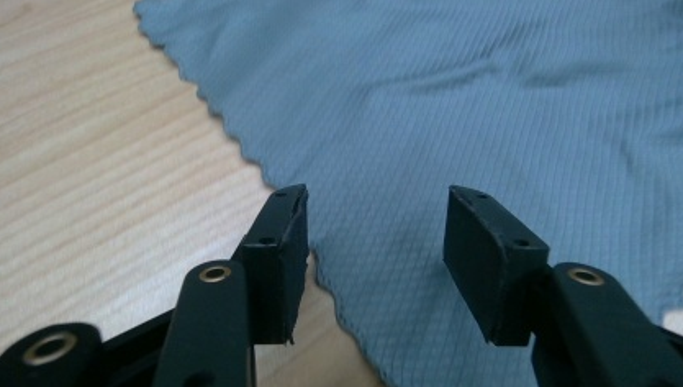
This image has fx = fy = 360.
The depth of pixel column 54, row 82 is 152 mm.
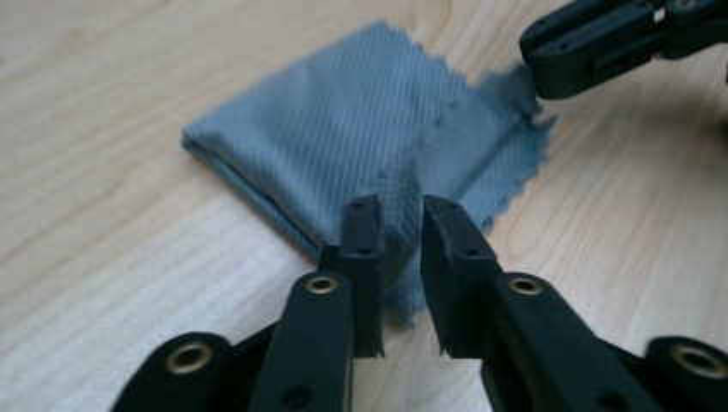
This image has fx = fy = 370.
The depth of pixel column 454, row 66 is 203 mm.
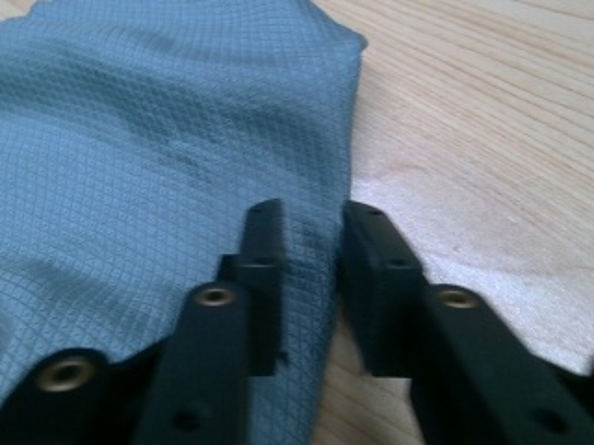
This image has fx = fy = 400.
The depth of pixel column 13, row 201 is 109 mm.
